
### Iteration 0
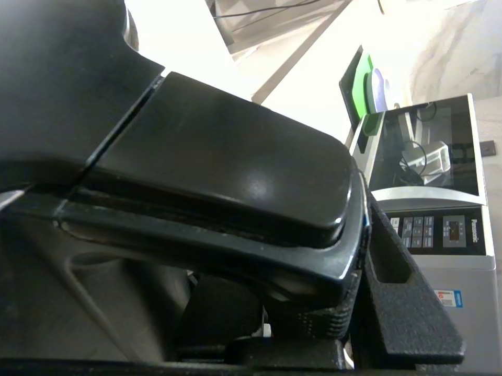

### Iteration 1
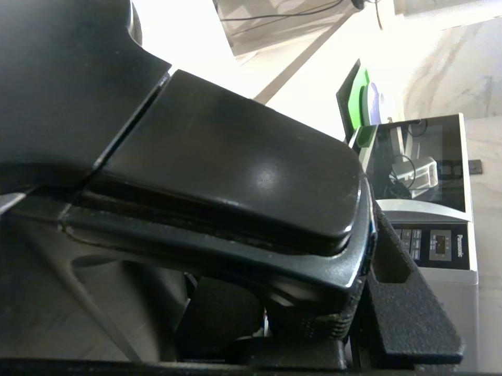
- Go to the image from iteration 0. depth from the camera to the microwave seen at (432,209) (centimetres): 53.1
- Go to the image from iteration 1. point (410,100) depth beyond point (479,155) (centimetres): 25.1
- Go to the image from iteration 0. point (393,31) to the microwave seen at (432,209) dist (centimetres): 104.8
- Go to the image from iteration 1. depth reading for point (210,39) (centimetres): 47.1
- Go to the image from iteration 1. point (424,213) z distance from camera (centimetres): 54.1
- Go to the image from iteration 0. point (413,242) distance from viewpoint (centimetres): 50.5
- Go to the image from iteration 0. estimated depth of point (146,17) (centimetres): 38.2
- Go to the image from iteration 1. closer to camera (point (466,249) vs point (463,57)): point (466,249)
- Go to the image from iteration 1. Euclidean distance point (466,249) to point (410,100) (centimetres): 111.6
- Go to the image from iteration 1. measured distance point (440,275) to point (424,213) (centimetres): 10.8
